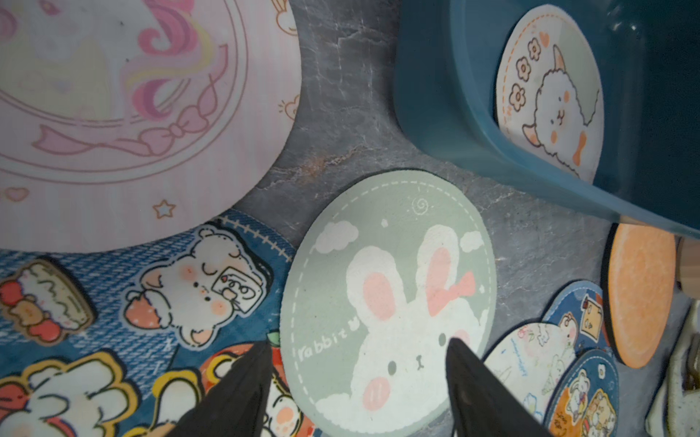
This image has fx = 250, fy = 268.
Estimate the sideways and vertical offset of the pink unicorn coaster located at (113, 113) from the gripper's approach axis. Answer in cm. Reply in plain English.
Aligning the claw with the pink unicorn coaster located at (113, 113) in the gripper's frame takes 10.6 centimeters to the left and 7.7 centimeters up.
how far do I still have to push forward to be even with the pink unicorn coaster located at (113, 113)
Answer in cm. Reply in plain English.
About 5.4 centimeters along the axis.
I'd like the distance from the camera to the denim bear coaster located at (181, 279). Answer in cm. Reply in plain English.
Roughly 12.1 centimeters from the viewpoint.
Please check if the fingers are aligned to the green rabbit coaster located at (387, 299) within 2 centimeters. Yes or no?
No
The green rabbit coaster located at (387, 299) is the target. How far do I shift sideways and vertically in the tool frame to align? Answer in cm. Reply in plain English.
Move the gripper 2.4 centimeters to the right and 3.6 centimeters down.
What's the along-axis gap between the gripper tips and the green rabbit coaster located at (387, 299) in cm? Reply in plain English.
6.4 centimeters from the fingertips.
